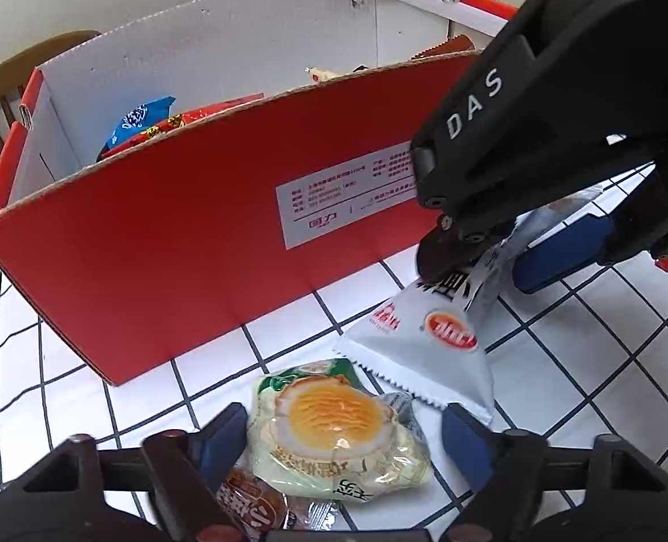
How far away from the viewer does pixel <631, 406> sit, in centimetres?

15.1 cm

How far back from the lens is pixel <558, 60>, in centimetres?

6.0 cm

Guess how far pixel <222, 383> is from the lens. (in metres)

0.177 m

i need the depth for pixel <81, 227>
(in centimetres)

11.6 cm

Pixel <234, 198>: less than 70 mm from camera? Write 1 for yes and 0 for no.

0

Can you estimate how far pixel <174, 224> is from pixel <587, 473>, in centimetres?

13.8 cm

